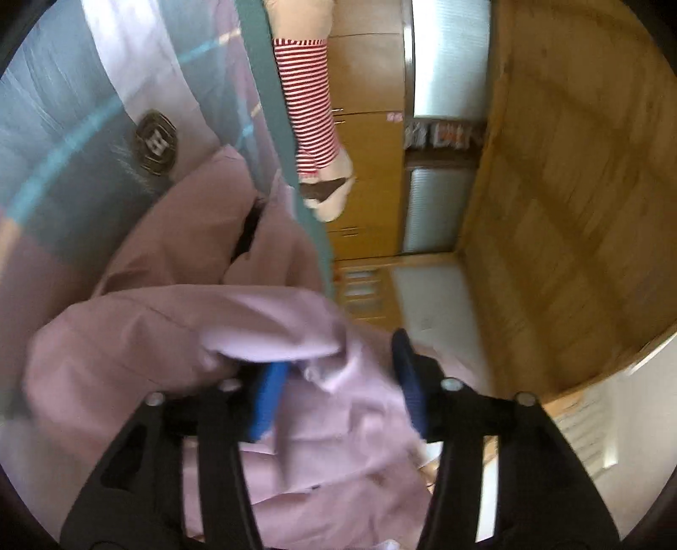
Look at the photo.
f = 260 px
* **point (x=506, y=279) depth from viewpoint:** 1.19 m
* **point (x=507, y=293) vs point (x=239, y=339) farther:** Point (x=507, y=293)
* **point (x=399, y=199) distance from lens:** 1.43 m
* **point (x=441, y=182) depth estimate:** 1.38 m
